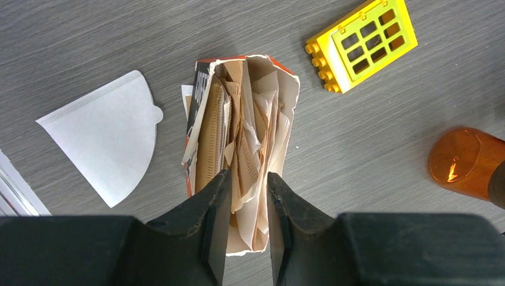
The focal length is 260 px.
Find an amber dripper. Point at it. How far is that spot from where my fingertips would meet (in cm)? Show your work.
Where the fingertips would meet: at (248, 175), depth ~ 14.9 cm
Amber dripper: at (467, 155), depth ~ 31.4 cm
Forward = object depth - fingertip depth = 31.4 - 14.9 = 16.5 cm
Right of the fingertips ~ 26.8 cm
Down from the fingertips ~ -0.5 cm
Total distance = sqrt(forward**2 + right**2 + down**2) = sqrt(16.5**2 + 26.8**2 + (-0.5)**2) = 31.5 cm
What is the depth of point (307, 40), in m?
0.28
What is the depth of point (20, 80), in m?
0.25
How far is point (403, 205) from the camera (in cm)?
37.1
